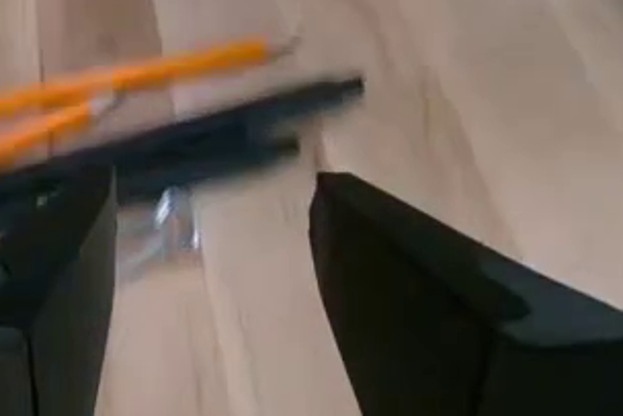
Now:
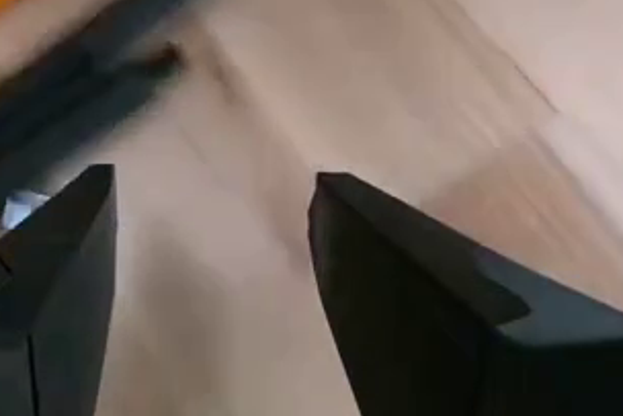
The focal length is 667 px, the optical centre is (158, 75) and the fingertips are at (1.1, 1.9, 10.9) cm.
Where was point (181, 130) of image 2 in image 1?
[281, 195]
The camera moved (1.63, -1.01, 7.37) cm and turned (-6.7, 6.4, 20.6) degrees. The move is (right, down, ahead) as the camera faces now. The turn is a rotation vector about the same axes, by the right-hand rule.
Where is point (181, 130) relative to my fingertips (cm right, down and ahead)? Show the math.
Same point in image 1: (281, 195)
Lens distortion: small
Without the rotation = (281, 195) rotated by (6.7, -6.4, -20.6) degrees = (225, 80)
Disparity in y = 80 - 130 = -50 px
Pixels from centre = 80 - 75 = 5 px
Depth = (focal length * move down - pixels from centre * move ahead) / disparity = (667 * (-1.01) - 5 * 7.37) / (-50) = (-673.67 - 36.85) / (-50) = -710.52 / (-50) = 14.2 cm
Right of the camera = (x - centre x) * depth / focal length = (181 - 158) * 14.2 / 667 = 0.5 cm
Down from the camera = (y - centre y) * depth / focal length = (130 - 75) * 14.2 / 667 = 1.2 cm
From the fingertips = (right, down, depth) - fingertips = (0.5, 1.2, 14.2) - (1.1, 1.9, 10.9) = (-0.6, -0.7, 3.3) cm
Between the fingers? no
